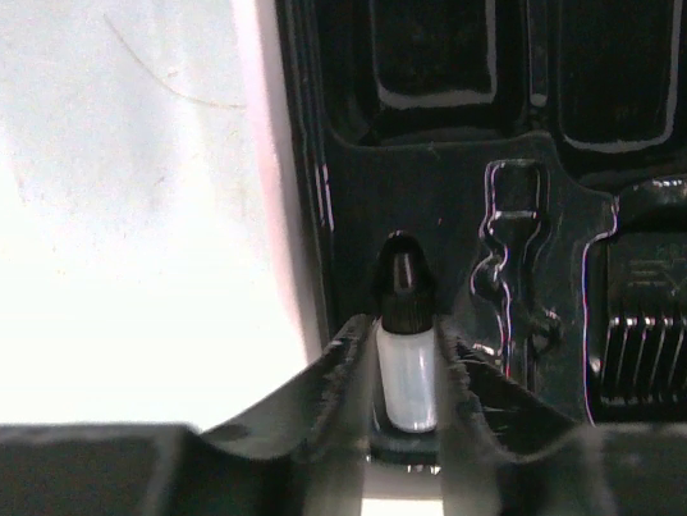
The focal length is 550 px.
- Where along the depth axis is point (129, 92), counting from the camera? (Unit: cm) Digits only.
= 20.6
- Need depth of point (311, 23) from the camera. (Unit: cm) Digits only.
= 13.4
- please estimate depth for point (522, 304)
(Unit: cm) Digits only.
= 14.4
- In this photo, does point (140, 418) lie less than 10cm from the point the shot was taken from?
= No
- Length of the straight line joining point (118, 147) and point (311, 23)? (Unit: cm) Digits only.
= 11.1
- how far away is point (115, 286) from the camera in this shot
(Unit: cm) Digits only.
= 23.4
